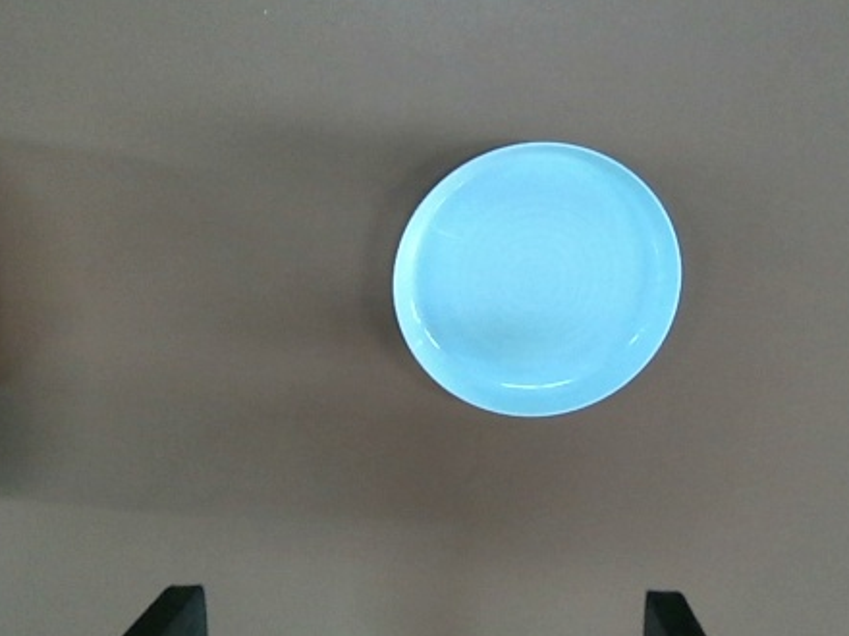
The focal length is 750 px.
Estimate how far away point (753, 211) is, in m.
0.484
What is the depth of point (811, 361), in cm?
52.9
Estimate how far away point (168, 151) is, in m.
0.451
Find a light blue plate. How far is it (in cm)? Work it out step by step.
Position in the image: (539, 276)
Edges: (392, 280), (682, 280)
Apparent span = 682 - 392 = 290 px
Physical span ~ 18.6 cm
Distance from the camera = focal length * physical span / apparent span = 750 * 18.6 / 290 = 48.1 cm
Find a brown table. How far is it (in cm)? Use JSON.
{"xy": [824, 26], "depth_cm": 44.2}
